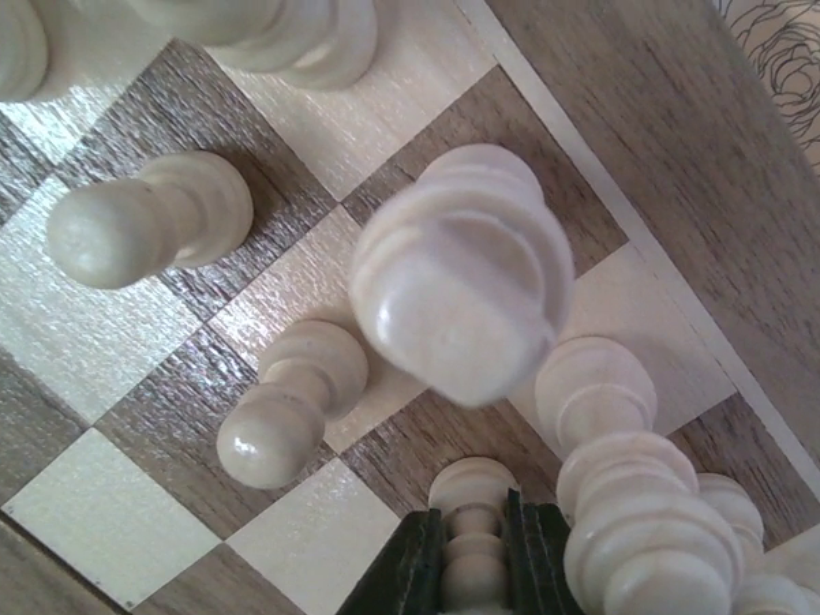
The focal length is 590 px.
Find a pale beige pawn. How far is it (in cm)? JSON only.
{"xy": [150, 221], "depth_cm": 6.6}
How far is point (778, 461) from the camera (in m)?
0.097
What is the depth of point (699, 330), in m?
0.089
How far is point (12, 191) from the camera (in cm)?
8.7
